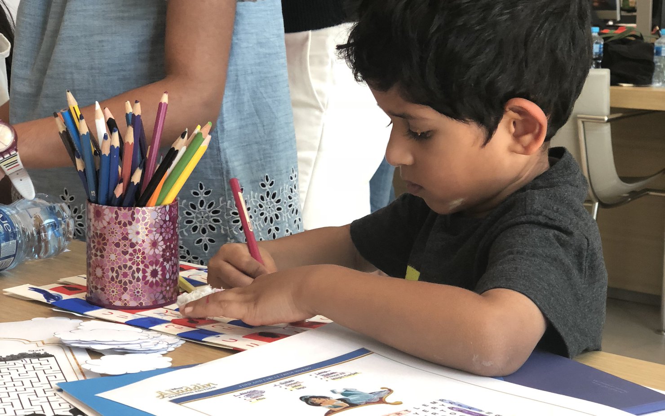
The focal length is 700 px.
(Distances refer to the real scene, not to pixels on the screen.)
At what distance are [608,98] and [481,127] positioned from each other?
6.43 ft

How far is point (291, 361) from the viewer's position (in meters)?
0.56

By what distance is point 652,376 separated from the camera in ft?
1.92

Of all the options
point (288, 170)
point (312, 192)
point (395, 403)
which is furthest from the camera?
point (312, 192)

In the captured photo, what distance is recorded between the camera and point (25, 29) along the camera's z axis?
1019 mm

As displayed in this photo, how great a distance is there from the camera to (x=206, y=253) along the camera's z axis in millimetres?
1028

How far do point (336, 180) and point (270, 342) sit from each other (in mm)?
873

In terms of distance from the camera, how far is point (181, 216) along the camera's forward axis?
1.02m

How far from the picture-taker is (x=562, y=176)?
72 centimetres

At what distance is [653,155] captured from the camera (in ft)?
9.77

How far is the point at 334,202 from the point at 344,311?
0.89m

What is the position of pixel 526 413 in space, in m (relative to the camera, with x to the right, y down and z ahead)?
(0.13, 0.14, 0.48)

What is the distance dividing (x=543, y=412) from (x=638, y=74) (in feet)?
8.61

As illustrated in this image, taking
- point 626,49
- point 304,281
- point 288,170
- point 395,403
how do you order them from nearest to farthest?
point 395,403 → point 304,281 → point 288,170 → point 626,49

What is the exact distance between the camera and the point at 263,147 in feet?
3.48

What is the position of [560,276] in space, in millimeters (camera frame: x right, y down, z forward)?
(199, 59, 611)

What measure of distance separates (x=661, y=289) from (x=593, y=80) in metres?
1.02

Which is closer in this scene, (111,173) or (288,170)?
(111,173)

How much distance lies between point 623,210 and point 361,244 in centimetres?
248

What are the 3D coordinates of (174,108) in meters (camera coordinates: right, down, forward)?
(-0.20, -0.13, 0.90)

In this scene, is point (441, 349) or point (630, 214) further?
point (630, 214)

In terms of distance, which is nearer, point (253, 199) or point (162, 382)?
point (162, 382)

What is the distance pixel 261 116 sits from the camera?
3.46 ft
